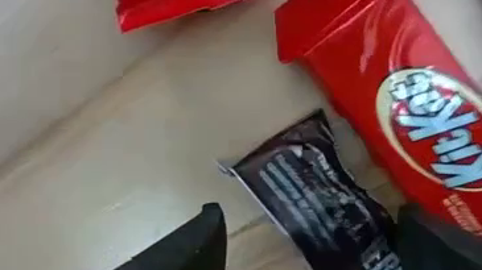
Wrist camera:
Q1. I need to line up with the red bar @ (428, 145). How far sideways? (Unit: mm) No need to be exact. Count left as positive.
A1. -27

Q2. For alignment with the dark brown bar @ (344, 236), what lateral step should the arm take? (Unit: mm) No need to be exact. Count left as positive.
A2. -8

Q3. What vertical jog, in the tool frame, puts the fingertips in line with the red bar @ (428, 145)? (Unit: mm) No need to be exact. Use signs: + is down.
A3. -21

